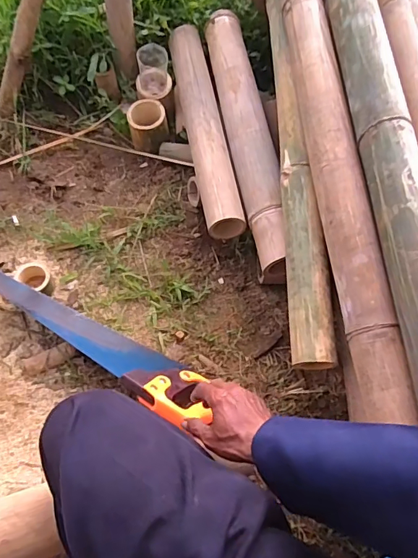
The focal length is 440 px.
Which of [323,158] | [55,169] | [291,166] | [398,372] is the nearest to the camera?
[398,372]

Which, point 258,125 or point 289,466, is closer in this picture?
point 289,466

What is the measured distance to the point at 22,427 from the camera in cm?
69.4

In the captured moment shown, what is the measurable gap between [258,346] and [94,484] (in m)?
0.44

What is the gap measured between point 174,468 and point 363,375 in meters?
0.27

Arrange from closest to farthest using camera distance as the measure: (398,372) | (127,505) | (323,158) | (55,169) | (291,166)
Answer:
(127,505)
(398,372)
(323,158)
(291,166)
(55,169)

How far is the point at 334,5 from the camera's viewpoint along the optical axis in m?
0.74

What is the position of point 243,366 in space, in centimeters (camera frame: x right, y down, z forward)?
(6.2, 15.8, 80.0)

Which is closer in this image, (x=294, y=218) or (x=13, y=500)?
(x=13, y=500)

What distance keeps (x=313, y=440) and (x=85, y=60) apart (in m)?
0.93

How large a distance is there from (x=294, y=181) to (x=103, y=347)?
41.3cm

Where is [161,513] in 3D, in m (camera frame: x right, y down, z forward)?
(-0.046, 0.225, 0.426)

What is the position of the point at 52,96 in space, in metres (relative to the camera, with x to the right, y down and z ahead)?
(-0.363, -0.422, 1.025)

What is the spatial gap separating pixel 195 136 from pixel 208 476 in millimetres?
632

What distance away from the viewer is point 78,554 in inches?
18.55

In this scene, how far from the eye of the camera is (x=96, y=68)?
0.95m

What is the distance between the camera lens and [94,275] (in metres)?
0.84

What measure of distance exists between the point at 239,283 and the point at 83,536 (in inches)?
20.65

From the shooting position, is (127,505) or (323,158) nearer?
(127,505)

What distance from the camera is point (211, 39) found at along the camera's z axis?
0.97m

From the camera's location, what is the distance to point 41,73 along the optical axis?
3.246 feet

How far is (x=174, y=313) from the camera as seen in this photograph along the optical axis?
0.83 meters

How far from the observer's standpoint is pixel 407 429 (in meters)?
0.38
